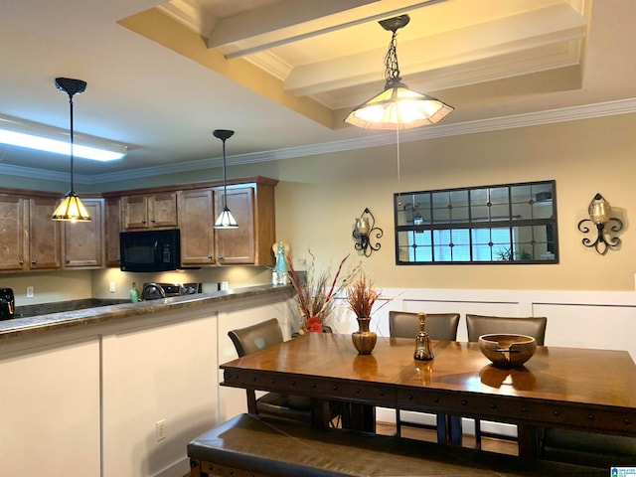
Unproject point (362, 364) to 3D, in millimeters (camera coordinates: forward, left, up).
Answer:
(2279, -221, -628)

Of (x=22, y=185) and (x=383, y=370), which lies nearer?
(x=383, y=370)

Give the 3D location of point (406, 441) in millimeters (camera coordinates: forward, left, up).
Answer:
(2010, -392, -895)

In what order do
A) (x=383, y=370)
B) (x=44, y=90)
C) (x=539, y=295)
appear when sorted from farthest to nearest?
(x=539, y=295)
(x=44, y=90)
(x=383, y=370)

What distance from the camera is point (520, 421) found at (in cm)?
174

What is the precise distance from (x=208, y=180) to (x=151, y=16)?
2.78 meters

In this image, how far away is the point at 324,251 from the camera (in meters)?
4.22

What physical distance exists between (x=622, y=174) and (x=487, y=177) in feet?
2.91

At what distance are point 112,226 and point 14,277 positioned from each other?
1.12m

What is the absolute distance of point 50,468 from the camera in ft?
7.23

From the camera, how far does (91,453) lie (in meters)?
2.40

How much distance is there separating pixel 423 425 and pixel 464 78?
8.76ft

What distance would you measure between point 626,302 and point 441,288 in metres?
1.25

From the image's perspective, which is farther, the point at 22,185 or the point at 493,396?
the point at 22,185

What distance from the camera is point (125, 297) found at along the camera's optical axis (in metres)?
5.34

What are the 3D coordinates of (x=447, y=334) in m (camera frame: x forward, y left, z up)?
(2.96, -0.84, -0.62)

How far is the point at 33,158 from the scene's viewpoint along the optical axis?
4379 mm

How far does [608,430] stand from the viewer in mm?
1616

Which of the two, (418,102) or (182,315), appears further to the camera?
(182,315)

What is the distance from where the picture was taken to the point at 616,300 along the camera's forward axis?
3.15m

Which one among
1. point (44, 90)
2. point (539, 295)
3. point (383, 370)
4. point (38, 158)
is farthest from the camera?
point (38, 158)

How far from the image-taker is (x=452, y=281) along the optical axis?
12.1 feet

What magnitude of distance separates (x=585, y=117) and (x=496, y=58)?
0.87m
